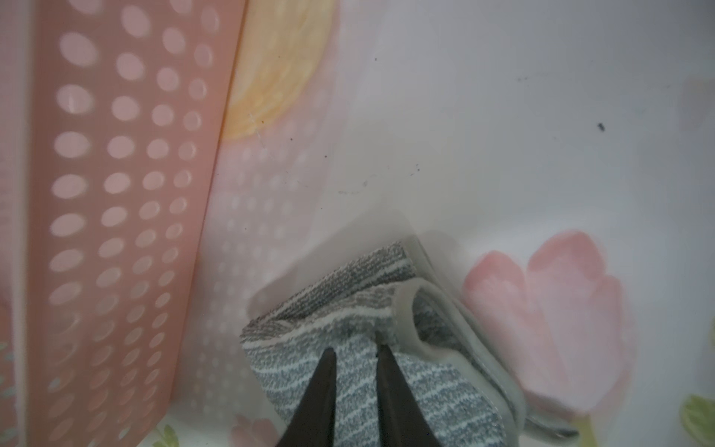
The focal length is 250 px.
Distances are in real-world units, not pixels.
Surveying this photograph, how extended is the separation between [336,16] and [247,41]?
53 mm

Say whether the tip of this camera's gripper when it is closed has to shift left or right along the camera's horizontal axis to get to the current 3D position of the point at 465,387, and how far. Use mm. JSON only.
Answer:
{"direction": "right", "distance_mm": 56}

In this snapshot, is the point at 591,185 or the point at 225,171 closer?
the point at 591,185

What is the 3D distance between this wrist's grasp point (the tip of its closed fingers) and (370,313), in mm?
19

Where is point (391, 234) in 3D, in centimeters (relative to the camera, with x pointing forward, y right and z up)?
(14.4, 2.1, -0.8)

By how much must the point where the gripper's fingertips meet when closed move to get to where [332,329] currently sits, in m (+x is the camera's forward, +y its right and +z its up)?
(0.020, -0.010, 0.004)

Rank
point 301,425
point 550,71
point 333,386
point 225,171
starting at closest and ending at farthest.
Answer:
point 301,425, point 333,386, point 550,71, point 225,171

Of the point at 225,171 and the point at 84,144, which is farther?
the point at 225,171

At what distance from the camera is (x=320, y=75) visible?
0.452ft

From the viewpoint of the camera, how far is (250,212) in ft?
0.529

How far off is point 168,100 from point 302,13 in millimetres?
80

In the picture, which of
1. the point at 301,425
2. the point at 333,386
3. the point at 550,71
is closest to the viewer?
the point at 301,425

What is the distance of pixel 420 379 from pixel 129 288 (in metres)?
0.160

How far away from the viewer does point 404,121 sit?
0.132 m

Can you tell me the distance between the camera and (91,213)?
102 mm

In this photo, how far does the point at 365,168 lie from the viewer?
14.1 cm

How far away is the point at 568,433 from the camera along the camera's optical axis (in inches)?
5.41

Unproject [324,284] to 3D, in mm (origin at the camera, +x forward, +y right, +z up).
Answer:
(148, -17, -35)

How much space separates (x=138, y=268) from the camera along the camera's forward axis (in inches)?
5.22

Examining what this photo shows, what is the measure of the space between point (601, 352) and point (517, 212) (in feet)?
0.271

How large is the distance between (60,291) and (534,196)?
0.706 feet

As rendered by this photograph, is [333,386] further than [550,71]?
No

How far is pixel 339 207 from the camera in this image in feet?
0.485

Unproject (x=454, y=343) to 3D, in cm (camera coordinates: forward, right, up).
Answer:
(12.8, 5.1, -5.9)

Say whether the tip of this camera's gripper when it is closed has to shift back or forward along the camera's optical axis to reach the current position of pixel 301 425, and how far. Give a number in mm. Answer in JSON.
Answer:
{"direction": "back", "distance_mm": 34}

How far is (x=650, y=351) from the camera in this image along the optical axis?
12.6 centimetres

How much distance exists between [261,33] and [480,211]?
15.1 cm
